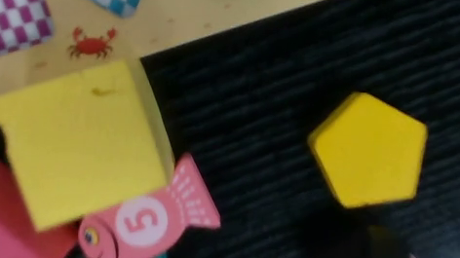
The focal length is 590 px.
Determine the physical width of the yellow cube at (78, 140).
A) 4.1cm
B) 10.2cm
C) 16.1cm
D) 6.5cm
A)
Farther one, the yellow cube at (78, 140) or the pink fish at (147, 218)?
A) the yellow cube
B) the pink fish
B)
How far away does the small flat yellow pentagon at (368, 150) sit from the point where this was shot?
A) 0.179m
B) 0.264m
A)
